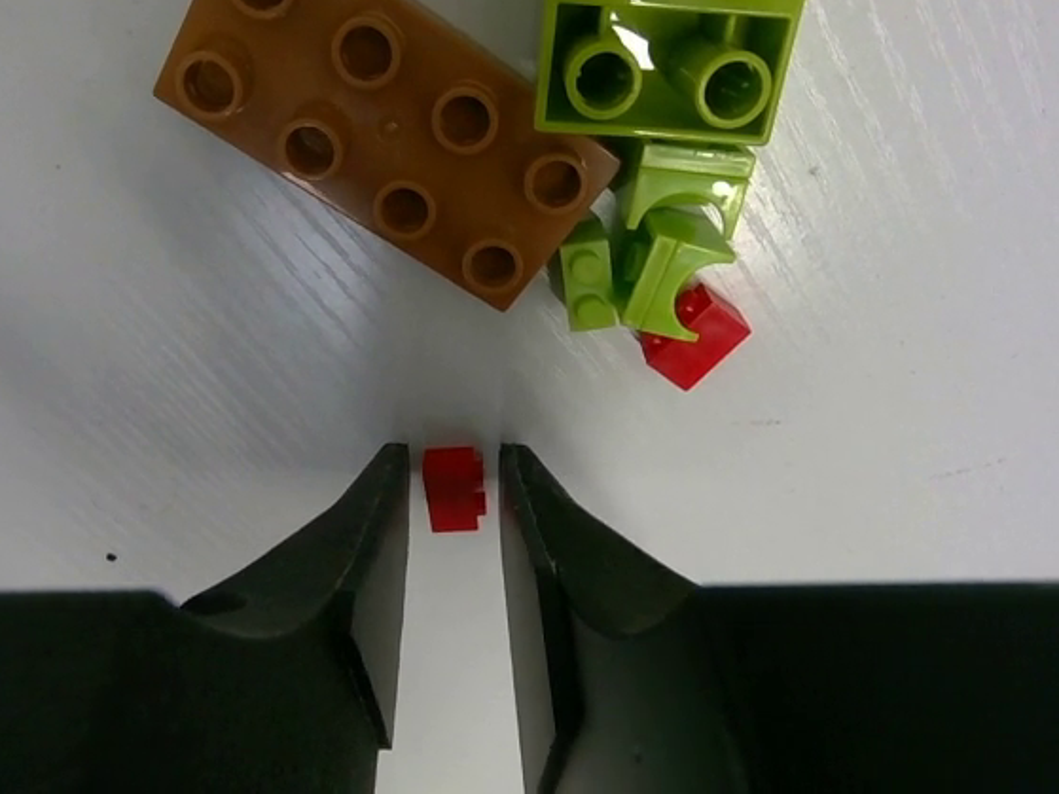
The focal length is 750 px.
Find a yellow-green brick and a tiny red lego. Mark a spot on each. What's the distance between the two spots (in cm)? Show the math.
Yellow-green brick: pixel (681, 8), depth ≈ 9.1 cm
Tiny red lego: pixel (453, 487), depth ≈ 14.8 cm
Offset across the image ≈ 7.5 cm
Depth offset = 14.8 - 9.1 = 5.7 cm
Distance = √(offset across the image² + depth offset²) = √(7.5² + 5.7²) = 9.4 cm
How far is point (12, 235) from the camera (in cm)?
12.9
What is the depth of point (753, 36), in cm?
9.5
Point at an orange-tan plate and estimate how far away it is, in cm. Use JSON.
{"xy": [387, 120], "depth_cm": 10.8}
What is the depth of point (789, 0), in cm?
9.0
